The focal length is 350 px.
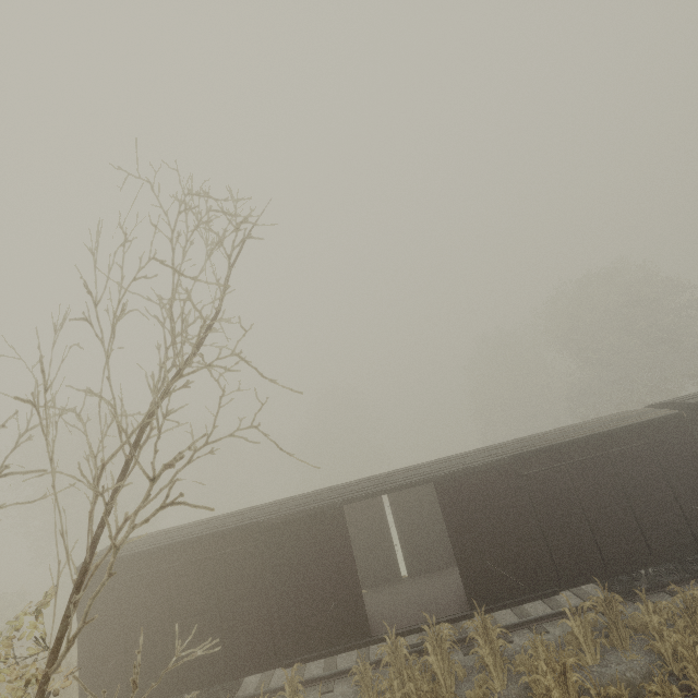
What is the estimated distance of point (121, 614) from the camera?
976 centimetres

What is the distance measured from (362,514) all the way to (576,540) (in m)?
6.89

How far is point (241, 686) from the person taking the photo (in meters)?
10.9

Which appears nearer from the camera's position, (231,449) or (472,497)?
(472,497)

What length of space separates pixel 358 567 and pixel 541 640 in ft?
20.2

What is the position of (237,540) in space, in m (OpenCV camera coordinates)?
(-3.25, 5.57, 10.15)

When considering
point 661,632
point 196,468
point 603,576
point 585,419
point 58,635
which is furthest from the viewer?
point 196,468

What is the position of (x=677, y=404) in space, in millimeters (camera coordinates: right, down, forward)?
(11034, 1848, 11711)

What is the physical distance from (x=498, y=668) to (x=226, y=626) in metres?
7.11

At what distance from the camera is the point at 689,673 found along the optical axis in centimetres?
756

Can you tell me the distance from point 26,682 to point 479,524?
9652 millimetres

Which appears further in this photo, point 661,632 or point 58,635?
point 661,632

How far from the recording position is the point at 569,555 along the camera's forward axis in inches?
383

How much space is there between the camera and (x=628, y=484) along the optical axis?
33.3 feet

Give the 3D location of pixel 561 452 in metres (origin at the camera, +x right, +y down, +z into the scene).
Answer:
(6.33, 3.08, 10.42)

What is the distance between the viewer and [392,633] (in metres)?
9.34

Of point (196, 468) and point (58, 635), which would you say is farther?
point (196, 468)

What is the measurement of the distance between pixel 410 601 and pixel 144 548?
821 cm

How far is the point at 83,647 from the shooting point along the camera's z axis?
9578mm

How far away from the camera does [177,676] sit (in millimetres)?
9281

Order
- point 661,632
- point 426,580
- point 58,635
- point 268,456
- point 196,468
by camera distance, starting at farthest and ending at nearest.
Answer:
point 268,456, point 196,468, point 426,580, point 661,632, point 58,635
